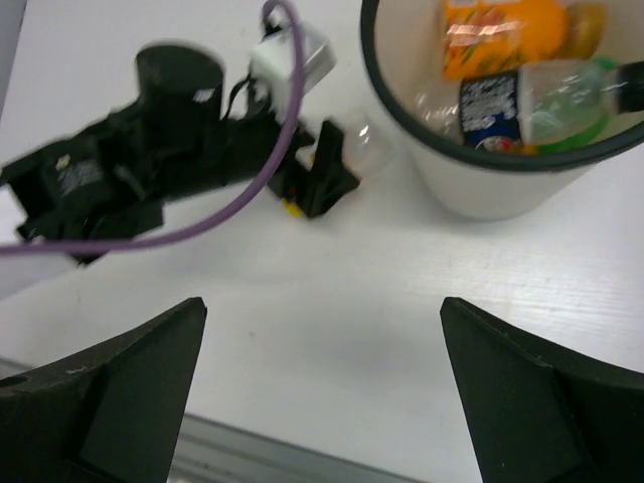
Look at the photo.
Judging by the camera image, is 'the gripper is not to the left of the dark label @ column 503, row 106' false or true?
False.

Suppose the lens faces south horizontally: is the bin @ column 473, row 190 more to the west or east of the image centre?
West.

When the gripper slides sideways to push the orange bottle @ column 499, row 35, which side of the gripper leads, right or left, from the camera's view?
Right.

